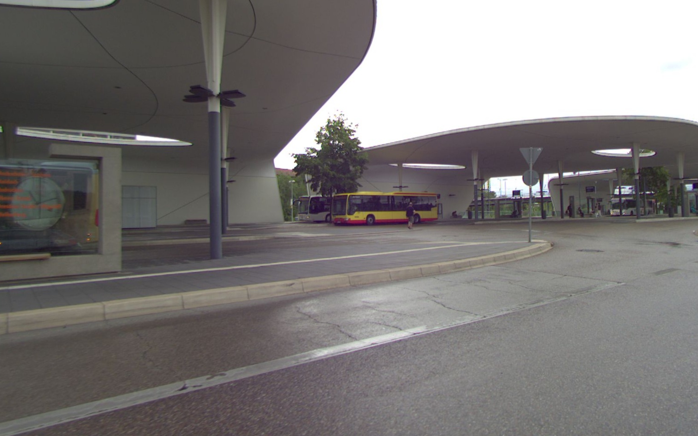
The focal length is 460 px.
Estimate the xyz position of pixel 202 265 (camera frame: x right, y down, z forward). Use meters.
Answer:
(-3.32, 1.03, 10.71)

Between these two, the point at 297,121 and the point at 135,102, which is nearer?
the point at 135,102

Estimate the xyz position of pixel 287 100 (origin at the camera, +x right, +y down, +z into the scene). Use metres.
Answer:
(-3.31, -6.12, 24.71)

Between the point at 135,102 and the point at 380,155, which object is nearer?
the point at 135,102

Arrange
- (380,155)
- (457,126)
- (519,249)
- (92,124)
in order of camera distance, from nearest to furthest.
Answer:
(519,249)
(92,124)
(457,126)
(380,155)

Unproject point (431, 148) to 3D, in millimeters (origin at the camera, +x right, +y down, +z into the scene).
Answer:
(7786, -6284, 42733)

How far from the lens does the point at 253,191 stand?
51515mm

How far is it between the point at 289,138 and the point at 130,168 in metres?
16.5

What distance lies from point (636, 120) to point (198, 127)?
31.7m

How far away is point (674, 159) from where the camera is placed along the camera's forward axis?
184ft

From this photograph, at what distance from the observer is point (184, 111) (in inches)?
1042

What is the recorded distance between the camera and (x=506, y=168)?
6214cm

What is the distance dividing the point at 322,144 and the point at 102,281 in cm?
3414

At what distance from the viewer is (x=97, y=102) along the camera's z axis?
946 inches

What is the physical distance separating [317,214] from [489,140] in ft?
67.5

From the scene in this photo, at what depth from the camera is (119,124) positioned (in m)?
29.7

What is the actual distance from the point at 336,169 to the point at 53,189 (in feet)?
95.0

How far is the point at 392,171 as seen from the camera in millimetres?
62411

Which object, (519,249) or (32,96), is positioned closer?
(519,249)

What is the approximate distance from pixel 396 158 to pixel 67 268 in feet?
138

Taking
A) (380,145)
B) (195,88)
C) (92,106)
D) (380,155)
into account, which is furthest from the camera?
(380,155)

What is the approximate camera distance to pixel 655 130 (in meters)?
35.8

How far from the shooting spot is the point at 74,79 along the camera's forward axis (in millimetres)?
20215
